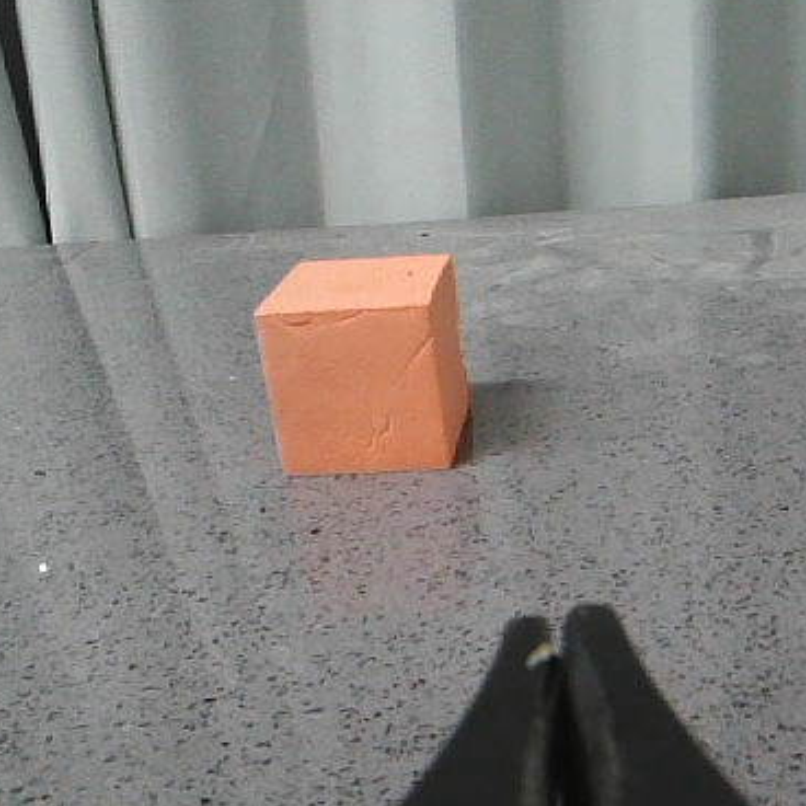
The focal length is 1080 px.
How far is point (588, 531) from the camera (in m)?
0.33
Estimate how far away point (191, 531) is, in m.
0.35
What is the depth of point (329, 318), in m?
0.36
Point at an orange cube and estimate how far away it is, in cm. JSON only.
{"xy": [355, 336], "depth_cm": 36.3}
